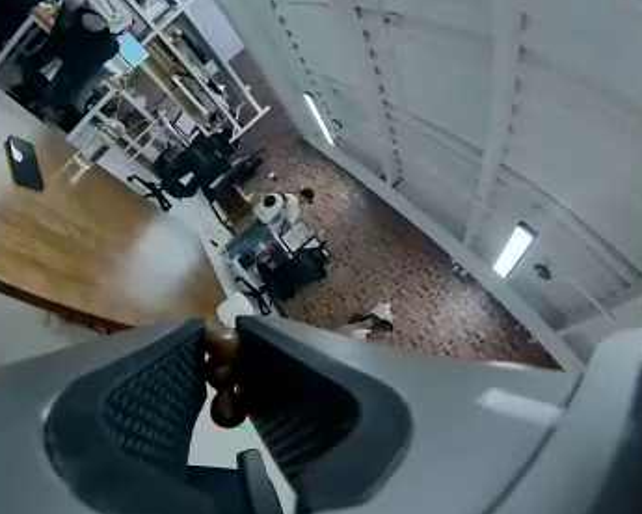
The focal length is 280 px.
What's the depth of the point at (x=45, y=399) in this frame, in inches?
around 1.6 inches
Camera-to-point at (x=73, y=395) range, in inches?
around 1.8 inches
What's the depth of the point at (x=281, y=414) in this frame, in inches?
around 3.8 inches
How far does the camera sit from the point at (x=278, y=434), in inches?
around 4.0 inches
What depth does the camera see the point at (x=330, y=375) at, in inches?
around 3.0 inches
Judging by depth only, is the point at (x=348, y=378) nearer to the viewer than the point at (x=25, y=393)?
no
